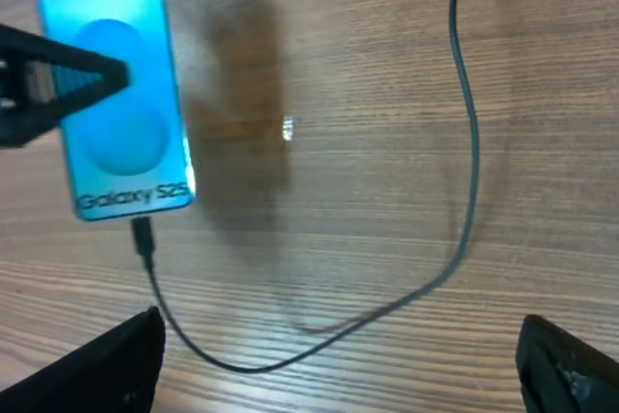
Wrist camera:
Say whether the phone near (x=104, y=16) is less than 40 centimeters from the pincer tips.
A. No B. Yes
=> B
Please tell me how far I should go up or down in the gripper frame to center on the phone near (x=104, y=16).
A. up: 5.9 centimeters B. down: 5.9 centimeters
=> A
